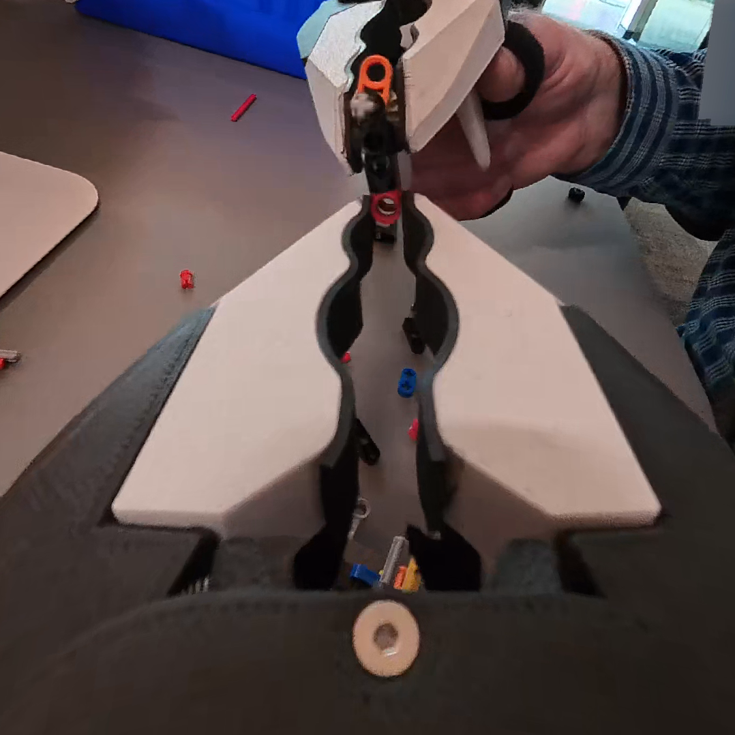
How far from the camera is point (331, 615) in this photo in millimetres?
57

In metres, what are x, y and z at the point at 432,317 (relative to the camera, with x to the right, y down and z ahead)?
(0.012, -0.010, 0.102)

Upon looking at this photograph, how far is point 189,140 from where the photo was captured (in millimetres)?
377

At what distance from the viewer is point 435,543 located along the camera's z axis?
0.23m

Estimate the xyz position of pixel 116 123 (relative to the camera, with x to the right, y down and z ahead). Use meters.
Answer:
(-0.178, -0.175, 0.370)

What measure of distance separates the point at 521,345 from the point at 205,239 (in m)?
0.27

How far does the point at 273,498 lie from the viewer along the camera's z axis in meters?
0.07

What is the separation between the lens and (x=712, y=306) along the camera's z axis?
328 millimetres

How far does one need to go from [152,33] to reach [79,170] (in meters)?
0.23

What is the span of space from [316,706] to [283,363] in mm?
45

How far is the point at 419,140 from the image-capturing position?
0.13 meters

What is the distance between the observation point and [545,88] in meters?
0.22

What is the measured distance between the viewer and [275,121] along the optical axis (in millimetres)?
418

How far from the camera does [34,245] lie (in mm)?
283

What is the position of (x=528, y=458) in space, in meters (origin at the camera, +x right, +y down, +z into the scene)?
(0.020, 0.011, 0.072)
